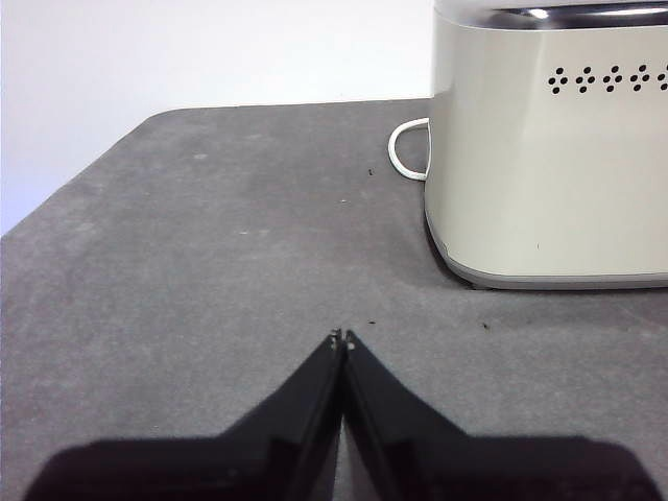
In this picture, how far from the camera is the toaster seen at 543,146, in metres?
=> about 0.261 metres
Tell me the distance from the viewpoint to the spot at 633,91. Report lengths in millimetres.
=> about 242 millimetres
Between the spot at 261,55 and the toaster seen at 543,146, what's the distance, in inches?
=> about 22.4 inches
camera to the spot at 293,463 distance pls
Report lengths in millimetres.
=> about 70 millimetres
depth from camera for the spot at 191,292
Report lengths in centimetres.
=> about 35.8 centimetres
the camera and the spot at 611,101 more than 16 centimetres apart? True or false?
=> true
